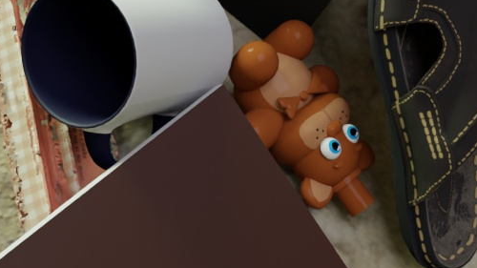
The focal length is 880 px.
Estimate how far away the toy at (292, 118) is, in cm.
56.1
